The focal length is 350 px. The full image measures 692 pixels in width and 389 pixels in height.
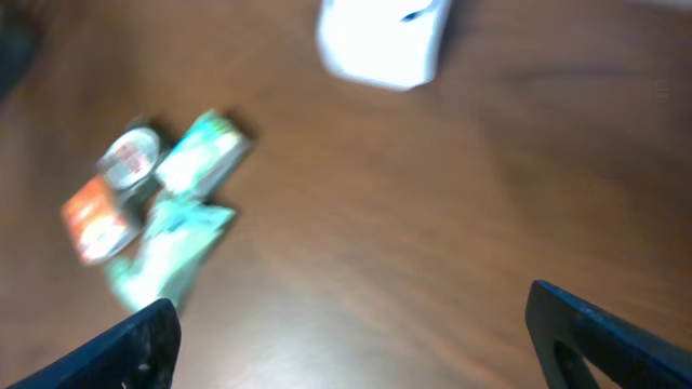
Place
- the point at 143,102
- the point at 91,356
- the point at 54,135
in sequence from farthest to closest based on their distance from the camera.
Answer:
1. the point at 54,135
2. the point at 143,102
3. the point at 91,356

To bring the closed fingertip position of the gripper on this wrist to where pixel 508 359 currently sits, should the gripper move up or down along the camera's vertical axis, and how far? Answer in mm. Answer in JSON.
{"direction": "down", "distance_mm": 92}

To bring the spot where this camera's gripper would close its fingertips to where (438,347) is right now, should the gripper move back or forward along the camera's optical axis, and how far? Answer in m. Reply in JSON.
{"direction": "forward", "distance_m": 0.185}

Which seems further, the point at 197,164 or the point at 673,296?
the point at 197,164

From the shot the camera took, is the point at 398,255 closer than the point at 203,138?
Yes

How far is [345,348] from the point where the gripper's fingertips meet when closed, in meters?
0.226

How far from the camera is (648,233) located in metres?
0.255

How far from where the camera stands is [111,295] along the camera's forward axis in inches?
14.50

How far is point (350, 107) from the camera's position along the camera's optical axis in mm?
332

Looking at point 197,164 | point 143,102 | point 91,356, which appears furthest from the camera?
point 143,102

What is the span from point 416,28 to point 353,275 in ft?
0.669

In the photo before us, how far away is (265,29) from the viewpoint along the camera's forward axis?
37.0cm

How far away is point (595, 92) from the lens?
0.280 meters

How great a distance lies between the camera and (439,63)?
316 mm

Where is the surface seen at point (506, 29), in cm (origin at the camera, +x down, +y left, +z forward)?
(-14.4, -14.4, 30.6)

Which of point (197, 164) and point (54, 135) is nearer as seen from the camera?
point (197, 164)

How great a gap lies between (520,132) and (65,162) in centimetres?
49.5

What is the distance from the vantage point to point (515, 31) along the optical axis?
0.304m

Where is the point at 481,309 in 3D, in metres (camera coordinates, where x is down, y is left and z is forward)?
(0.092, -0.110, 0.276)

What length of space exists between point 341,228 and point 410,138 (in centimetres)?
10.1

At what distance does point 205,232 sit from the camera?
1.062ft

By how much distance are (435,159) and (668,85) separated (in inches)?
7.18

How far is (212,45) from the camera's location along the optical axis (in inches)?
15.17

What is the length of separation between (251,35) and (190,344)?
12.65 inches

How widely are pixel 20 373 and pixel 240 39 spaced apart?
0.439m

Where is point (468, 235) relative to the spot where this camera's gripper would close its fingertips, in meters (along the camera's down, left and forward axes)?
(0.000, -0.103, 0.192)

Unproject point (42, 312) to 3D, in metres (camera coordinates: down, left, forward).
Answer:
(0.134, 0.336, 0.389)
